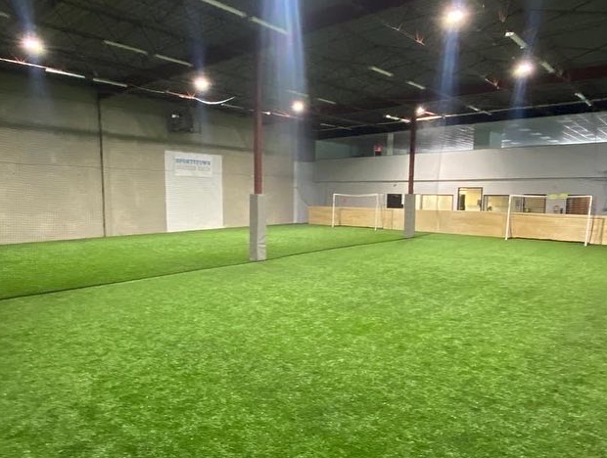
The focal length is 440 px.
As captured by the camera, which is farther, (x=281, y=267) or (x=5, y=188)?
(x=5, y=188)

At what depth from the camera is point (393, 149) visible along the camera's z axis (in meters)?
20.9

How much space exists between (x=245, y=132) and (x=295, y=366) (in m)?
16.0

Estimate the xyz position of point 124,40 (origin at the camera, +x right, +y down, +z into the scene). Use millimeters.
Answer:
(-4098, -4291, 9898)

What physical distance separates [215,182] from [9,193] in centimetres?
728

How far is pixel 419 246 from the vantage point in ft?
40.6

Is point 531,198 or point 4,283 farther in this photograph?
point 531,198

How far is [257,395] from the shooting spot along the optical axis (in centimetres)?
308

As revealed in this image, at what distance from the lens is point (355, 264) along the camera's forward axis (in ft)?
29.6

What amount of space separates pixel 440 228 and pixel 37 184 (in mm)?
13561

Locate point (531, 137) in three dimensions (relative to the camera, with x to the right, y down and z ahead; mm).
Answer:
(8735, -3519, 17298)

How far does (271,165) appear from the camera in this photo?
20.1 metres

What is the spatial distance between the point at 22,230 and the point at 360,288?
1069cm

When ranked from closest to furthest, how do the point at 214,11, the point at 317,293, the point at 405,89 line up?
1. the point at 317,293
2. the point at 214,11
3. the point at 405,89

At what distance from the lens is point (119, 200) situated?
14.5 m

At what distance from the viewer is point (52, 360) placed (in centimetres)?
367

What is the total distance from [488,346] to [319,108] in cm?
1361

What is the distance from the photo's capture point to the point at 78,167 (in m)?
13.5

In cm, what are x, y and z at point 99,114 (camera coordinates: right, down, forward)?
(-661, -370, 1393)

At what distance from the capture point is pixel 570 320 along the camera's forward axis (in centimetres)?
514

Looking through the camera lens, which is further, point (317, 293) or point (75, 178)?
point (75, 178)

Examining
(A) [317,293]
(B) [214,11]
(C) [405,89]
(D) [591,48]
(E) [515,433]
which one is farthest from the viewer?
(C) [405,89]

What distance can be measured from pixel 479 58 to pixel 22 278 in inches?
438
